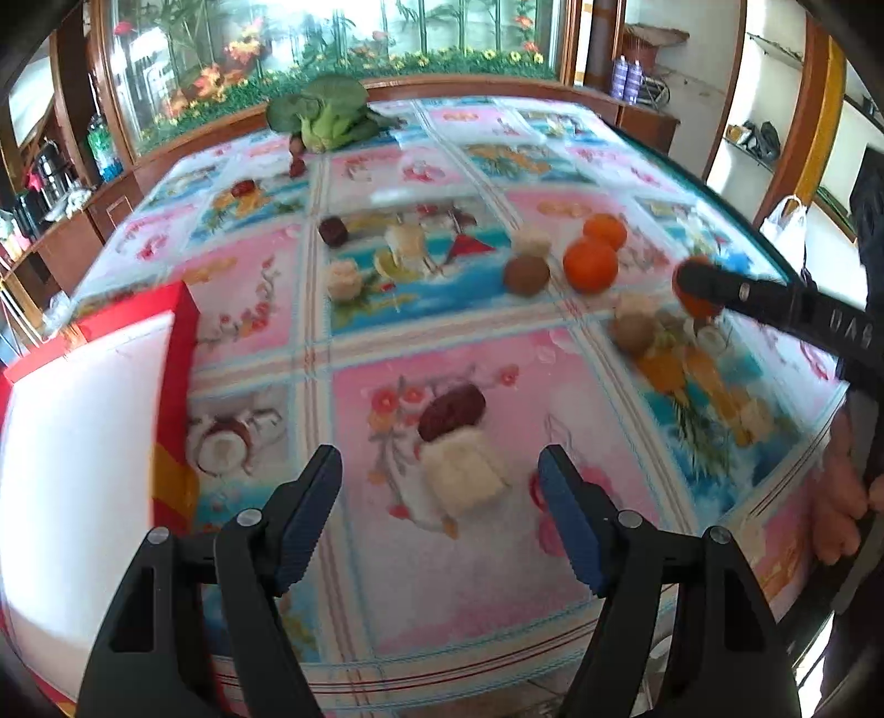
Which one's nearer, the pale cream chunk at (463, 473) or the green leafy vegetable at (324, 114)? pale cream chunk
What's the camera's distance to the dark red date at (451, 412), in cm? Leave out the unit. 13.2
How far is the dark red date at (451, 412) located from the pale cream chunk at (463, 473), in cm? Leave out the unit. 2.5
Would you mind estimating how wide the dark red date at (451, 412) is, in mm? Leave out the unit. 15
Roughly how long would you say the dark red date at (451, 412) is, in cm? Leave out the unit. 2.9
